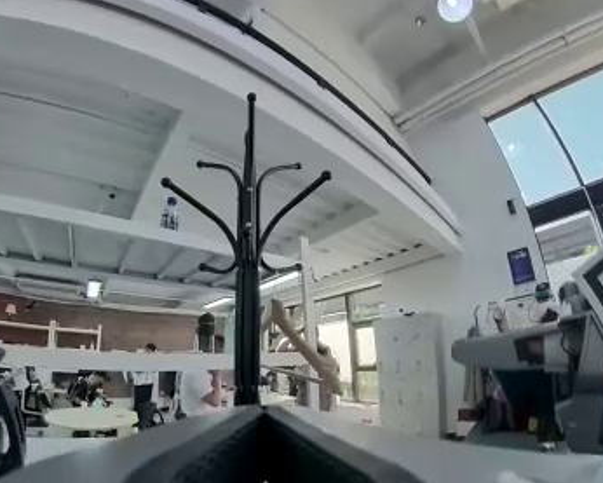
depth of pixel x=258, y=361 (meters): 0.46
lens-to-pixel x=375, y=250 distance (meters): 4.07
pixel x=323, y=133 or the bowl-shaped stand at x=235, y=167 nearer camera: can't see any bowl-shaped stand
